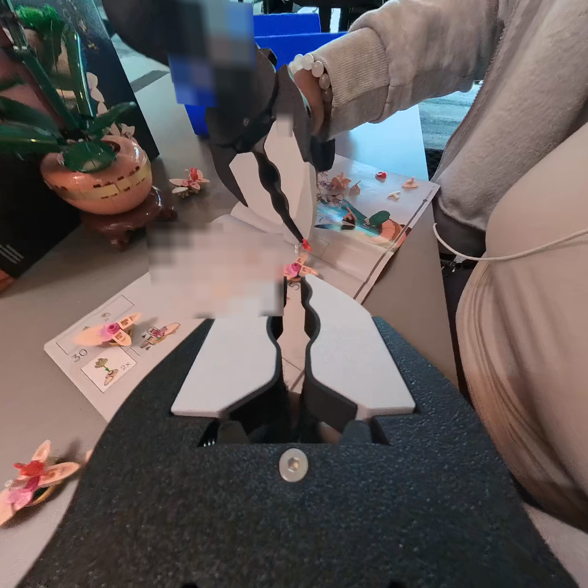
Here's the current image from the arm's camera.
Verify: the table at (37,392) has smaller depth from the camera than the pink pot at (95,181). Format: JSON
Answer: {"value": true}
Could you tell me how far apart the open instruction booklet at (105,375) and the table at (37,392) really are? Measure in cm. Format: JSON
Answer: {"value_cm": 4.3}
Measured from the camera, is pixel (145,89) farther than the open instruction booklet at (105,375)? Format: JSON
Answer: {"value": true}
Give me the range from the camera to pixel (201,457). Measure in cm. Format: JSON
Answer: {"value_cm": 5.1}
